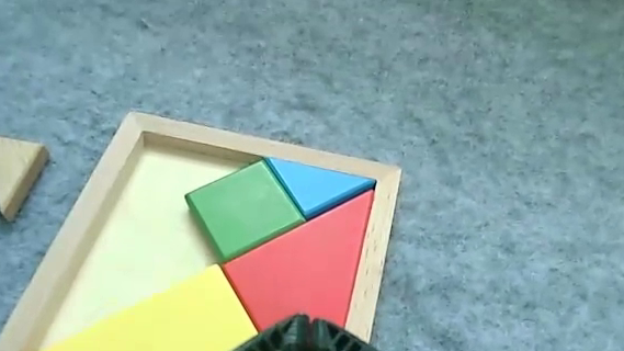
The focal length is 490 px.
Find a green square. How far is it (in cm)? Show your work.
Location: (242, 207)
Opposite edges: (203, 229), (285, 188)
Size in the image = sqrt((285 - 203)^2 + (229 - 188)^2) = 92 px
Physical size ≈ 3.5 cm
Depth = focal length * physical size / size in the image = 490 * 3.5 / 92 = 18.6 cm
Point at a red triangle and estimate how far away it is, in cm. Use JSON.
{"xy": [307, 270], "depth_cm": 18.1}
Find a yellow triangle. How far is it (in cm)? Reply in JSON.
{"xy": [154, 336], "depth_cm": 16.4}
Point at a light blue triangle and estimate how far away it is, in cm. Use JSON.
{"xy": [318, 184], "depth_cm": 20.0}
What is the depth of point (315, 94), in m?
0.238
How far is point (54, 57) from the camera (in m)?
0.239
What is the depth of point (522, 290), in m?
0.192
